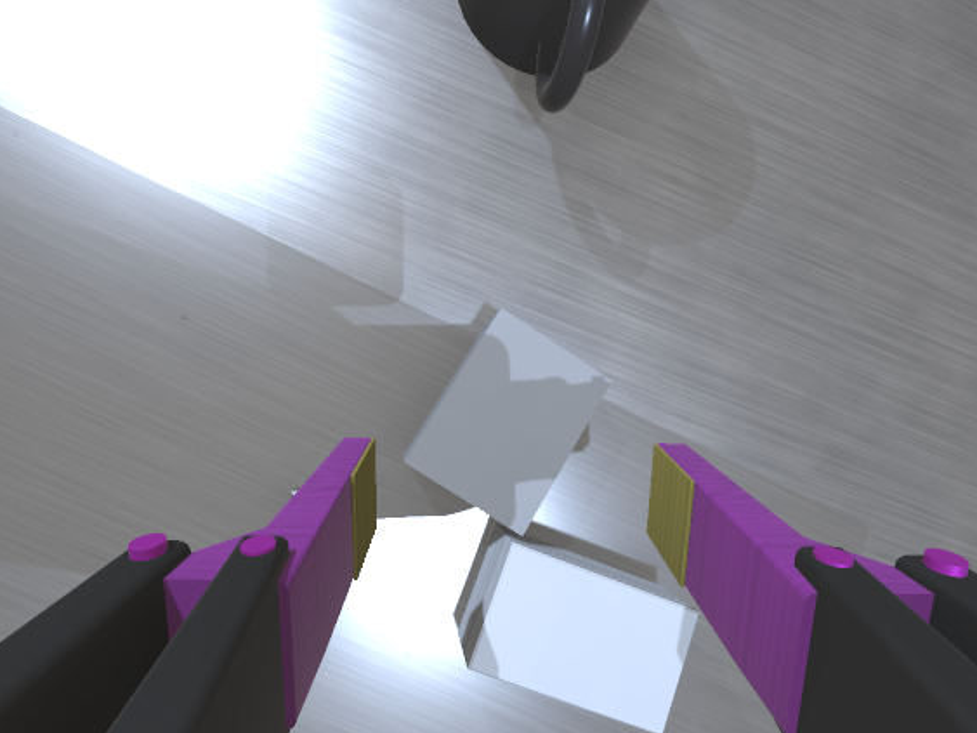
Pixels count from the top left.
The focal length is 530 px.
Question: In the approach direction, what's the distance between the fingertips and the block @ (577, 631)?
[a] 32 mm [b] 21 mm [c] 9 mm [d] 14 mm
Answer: [a]

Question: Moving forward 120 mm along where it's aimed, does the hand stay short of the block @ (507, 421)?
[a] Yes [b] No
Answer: [b]

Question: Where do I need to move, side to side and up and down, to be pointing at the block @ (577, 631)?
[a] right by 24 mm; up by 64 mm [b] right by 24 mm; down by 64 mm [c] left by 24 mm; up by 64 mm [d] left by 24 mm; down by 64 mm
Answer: [b]

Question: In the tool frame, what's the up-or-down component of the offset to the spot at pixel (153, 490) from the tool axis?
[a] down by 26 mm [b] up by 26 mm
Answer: [a]

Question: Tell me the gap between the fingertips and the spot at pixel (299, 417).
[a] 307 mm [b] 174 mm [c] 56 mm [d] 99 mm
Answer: [d]

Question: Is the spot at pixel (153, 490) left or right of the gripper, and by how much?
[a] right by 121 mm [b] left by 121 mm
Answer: [b]

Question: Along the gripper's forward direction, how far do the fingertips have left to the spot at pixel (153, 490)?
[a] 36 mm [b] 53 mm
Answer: [b]

